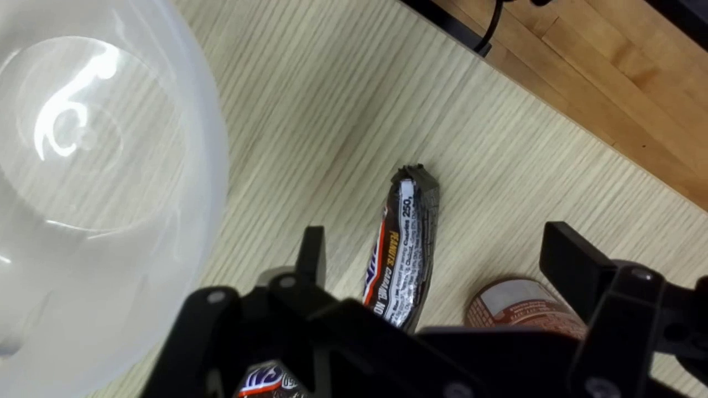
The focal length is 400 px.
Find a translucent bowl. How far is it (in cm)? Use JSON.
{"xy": [207, 165], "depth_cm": 15.0}
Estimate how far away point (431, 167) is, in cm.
22.3
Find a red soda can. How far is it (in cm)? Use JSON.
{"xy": [520, 307], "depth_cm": 20.2}
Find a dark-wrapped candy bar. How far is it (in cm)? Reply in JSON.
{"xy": [399, 249], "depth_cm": 20.5}
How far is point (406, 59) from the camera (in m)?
0.211
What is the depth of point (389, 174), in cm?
22.4
